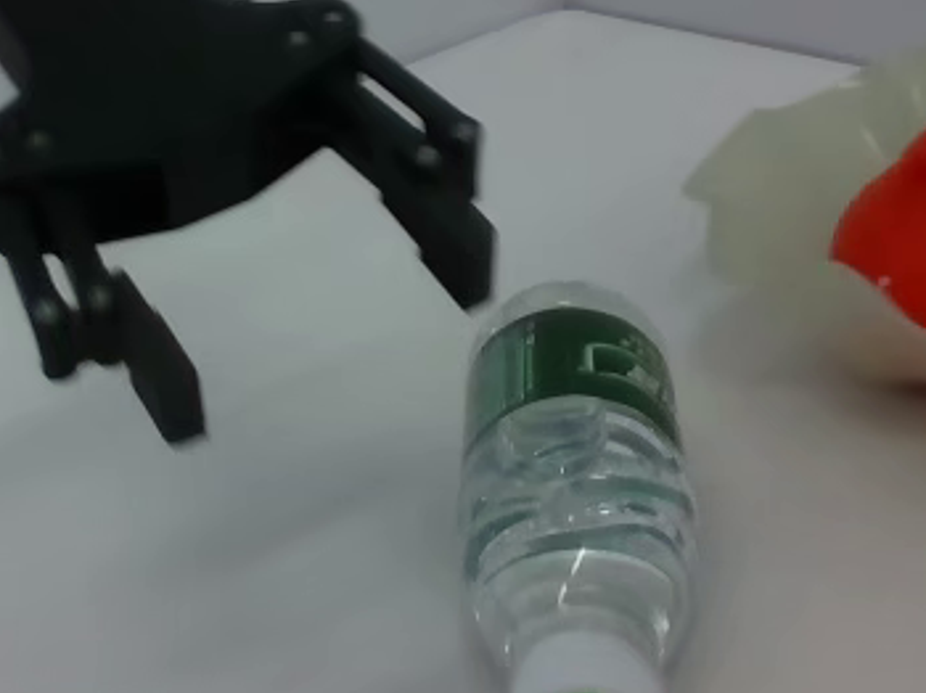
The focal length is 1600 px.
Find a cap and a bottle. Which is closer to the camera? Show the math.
Cap: at (583, 689), depth ≈ 33.8 cm
Bottle: at (578, 495), depth ≈ 39.1 cm
Compare the depths: 33.8 < 39.1
Closer to the camera: cap
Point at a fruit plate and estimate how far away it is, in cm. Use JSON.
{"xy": [779, 186], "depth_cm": 55.0}
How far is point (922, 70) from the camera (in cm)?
58.2
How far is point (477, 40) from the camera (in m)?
0.986
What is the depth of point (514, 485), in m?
0.404
